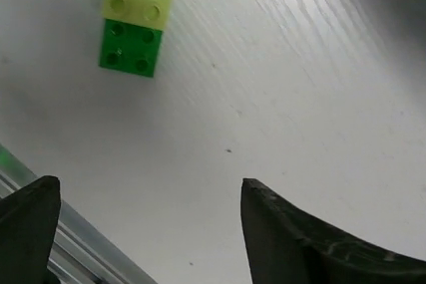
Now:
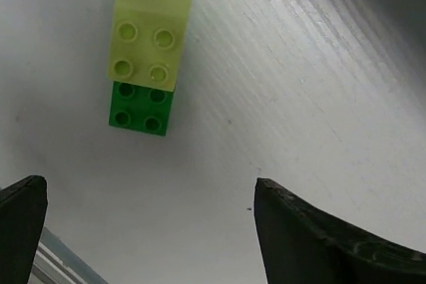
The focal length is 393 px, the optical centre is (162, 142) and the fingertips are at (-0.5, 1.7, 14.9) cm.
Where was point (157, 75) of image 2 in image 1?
[151, 14]
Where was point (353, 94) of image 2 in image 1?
[327, 40]
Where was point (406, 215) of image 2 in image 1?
[367, 156]
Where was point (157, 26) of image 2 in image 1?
out of view
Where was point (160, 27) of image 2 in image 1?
out of view
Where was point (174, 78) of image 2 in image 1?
[166, 17]
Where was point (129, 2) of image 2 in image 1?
out of view
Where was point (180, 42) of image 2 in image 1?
out of view
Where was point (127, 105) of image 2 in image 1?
[118, 45]
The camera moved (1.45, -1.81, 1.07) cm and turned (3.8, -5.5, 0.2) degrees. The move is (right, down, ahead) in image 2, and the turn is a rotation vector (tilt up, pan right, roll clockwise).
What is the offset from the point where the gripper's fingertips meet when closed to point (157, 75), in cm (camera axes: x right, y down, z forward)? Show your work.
Match in image 1: (151, 14)
Lens distortion: small
Without the rotation = (151, 14) rotated by (-3.8, 5.5, -0.2) degrees = (188, 42)
Disparity in y = 42 - 75 = -33 px
Pixels from centre = 42 - 142 = -100 px
Depth = (focal length * move down - pixels from centre * move ahead) / disparity = (393 * (-1.81) - (-100) * 1.07) / (-33) = (-711.33 - (-107)) / (-33) = -604.33 / (-33) = 18.3 cm
Right of the camera = (x - centre x) * depth / focal length = (157 - 162) * 18.3 / 393 = -0.2 cm
Down from the camera = (y - centre y) * depth / focal length = (75 - 142) * 18.3 / 393 = -3.1 cm
From the fingertips = (right, down, depth) - fingertips = (-0.2, -3.1, 18.3) - (-0.5, 1.7, 14.9) = (0.3, -4.8, 3.4) cm
If I closed now, would that point be between the fingertips? no
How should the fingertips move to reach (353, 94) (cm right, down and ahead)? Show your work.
Match in image 1: (327, 40)
Lens distortion: small
Without the rotation = (327, 40) rotated by (-3.8, 5.5, -0.2) degrees = (370, 63)
Disparity in y = 63 - 94 = -31 px
Pixels from centre = 63 - 142 = -79 px
Depth = (focal length * move down - pixels from centre * move ahead) / disparity = (393 * (-1.81) - (-79) * 1.07) / (-31) = (-711.33 - (-84.53)) / (-31) = -626.8 / (-31) = 20.2 cm
Right of the camera = (x - centre x) * depth / focal length = (353 - 162) * 20.2 / 393 = 9.8 cm
Down from the camera = (y - centre y) * depth / focal length = (94 - 142) * 20.2 / 393 = -2.5 cm
From the fingertips = (right, down, depth) - fingertips = (9.8, -2.5, 20.2) - (-0.5, 1.7, 14.9) = (10.3, -4.2, 5.3) cm
If I closed now, would that point be between the fingertips? no
